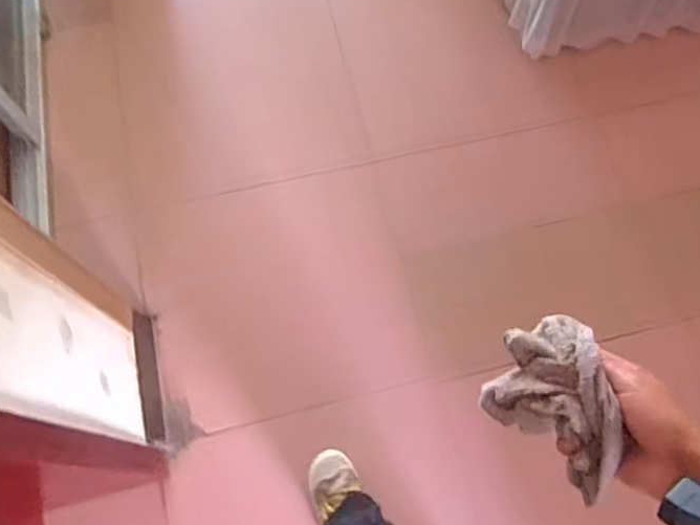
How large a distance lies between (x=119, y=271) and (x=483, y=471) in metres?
0.916

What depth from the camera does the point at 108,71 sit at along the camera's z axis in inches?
66.77

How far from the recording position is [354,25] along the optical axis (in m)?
1.781

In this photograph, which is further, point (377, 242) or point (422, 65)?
point (422, 65)

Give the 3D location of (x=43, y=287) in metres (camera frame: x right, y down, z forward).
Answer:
(-0.453, 0.035, 0.957)

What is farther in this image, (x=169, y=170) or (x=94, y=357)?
(x=169, y=170)

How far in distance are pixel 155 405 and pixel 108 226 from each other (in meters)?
0.444

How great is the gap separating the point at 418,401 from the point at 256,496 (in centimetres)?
39.6

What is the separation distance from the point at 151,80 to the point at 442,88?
805 millimetres

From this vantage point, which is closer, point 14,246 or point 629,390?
point 629,390

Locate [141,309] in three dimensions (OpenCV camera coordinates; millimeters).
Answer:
(-467, 103, 1449)

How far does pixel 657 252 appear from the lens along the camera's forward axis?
5.525 feet

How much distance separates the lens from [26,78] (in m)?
1.656

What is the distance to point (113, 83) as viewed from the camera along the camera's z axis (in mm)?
1681

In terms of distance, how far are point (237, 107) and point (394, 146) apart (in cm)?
42.6

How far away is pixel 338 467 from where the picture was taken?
50.81 inches

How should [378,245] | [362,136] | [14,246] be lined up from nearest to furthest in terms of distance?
[14,246]
[378,245]
[362,136]

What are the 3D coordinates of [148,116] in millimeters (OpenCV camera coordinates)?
(-524, -384, 1645)

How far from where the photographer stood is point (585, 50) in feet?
5.609

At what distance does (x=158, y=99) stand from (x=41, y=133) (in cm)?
29.9

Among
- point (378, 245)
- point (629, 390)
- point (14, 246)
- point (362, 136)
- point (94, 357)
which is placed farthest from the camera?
point (362, 136)

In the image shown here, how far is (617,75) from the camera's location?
180.8cm

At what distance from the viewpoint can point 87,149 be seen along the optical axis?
5.236 feet
